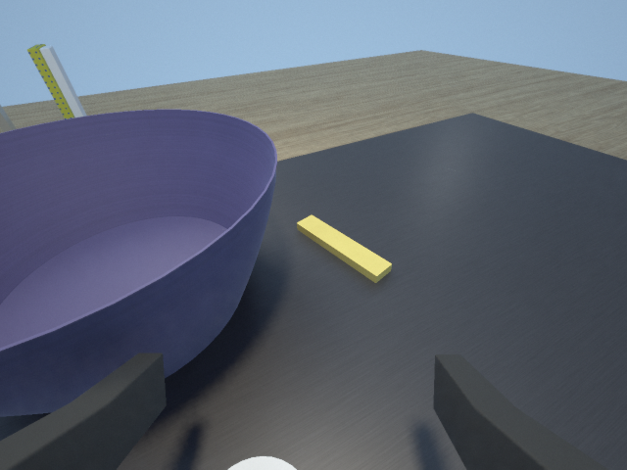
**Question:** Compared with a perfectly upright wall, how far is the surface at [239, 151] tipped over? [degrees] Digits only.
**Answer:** 17

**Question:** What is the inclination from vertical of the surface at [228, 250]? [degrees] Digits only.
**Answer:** 12

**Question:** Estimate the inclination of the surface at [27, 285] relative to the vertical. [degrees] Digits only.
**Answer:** 90

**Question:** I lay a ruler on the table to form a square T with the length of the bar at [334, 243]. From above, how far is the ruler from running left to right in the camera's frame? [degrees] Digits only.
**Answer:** 41

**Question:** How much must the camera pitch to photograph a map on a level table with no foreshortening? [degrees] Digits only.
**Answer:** 51

